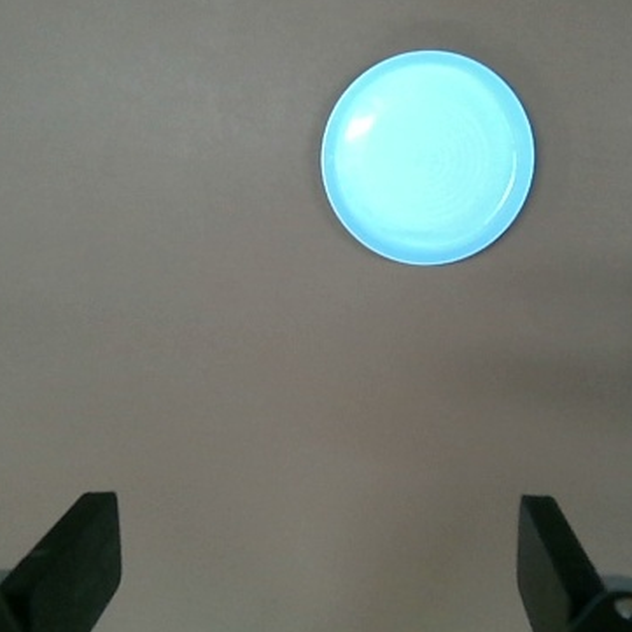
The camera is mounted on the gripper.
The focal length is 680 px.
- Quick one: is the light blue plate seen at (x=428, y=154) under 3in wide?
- No.
